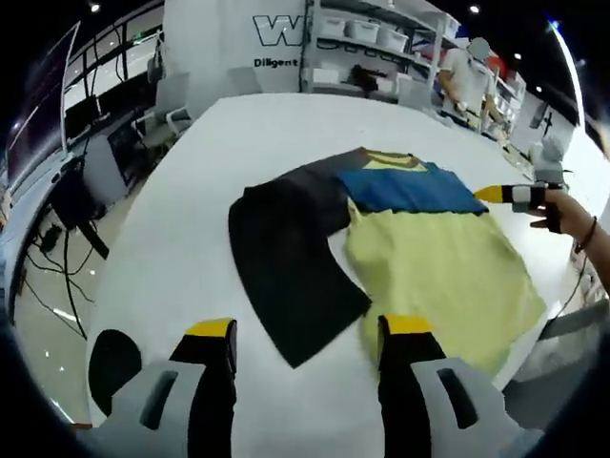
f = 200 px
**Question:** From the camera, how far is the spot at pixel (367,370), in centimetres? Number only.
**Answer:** 20.0

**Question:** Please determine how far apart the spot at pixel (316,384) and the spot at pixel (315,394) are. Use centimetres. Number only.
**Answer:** 1.4

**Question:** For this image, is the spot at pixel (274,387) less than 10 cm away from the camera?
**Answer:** No.

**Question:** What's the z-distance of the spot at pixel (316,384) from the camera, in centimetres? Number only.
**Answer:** 18.5

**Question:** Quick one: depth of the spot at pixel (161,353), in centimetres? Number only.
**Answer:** 17.2

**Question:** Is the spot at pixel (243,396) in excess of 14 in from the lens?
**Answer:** No.

